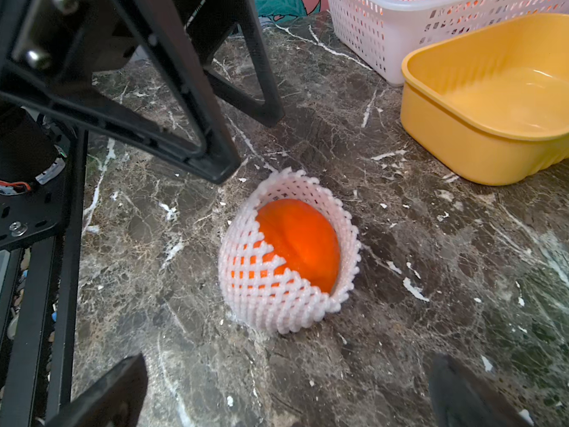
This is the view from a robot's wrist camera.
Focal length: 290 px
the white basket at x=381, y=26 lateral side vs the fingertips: right
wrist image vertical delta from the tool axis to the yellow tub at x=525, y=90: 5.0 centimeters up
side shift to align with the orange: 0.5 centimeters right
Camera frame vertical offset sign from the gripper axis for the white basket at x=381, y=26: up
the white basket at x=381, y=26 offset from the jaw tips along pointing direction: 33.4 centimeters
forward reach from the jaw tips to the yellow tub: 32.0 centimeters
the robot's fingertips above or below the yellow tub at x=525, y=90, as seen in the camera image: below
